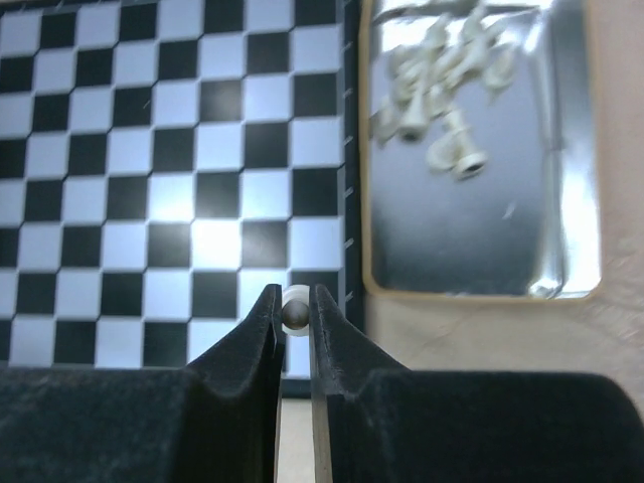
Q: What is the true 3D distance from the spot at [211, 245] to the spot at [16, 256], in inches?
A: 5.5 in
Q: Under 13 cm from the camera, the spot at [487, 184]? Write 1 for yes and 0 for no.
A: 0
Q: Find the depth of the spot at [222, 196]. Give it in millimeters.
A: Approximately 278 mm.
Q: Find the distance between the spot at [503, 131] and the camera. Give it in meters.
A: 0.278 m.
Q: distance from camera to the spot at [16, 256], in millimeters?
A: That's 288 mm.
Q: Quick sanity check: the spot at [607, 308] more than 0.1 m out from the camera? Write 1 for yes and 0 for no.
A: 1
